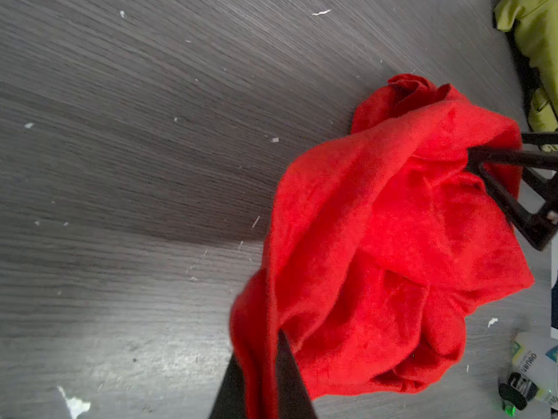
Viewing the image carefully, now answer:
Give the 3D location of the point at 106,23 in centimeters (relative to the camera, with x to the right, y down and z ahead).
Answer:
(-9.3, -9.3, 13.8)

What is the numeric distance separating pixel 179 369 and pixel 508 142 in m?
0.275

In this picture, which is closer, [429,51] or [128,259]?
[128,259]

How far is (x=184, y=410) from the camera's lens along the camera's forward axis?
170 mm

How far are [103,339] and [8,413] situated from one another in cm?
4.2

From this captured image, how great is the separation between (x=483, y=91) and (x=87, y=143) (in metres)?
0.515

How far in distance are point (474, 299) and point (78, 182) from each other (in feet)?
0.881

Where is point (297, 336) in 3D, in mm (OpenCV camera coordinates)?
(7, 47, 118)

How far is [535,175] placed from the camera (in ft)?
0.755

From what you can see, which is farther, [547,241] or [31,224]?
[547,241]

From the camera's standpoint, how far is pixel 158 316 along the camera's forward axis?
0.523ft

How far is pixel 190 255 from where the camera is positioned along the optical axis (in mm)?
170

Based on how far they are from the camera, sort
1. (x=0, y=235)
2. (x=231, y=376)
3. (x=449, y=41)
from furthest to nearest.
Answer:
(x=449, y=41) > (x=0, y=235) > (x=231, y=376)

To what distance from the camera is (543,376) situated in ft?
1.473

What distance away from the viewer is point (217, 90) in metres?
0.177

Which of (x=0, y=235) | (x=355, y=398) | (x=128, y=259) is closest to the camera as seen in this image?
(x=0, y=235)

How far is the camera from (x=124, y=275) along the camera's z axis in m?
0.148

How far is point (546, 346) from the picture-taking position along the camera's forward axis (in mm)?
460

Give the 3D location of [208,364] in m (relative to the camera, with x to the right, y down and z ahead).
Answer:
(-0.044, 0.088, 0.179)

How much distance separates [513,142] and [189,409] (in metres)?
0.284

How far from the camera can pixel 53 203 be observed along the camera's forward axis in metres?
0.128

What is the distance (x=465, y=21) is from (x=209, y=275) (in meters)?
0.473

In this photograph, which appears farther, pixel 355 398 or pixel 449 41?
pixel 449 41
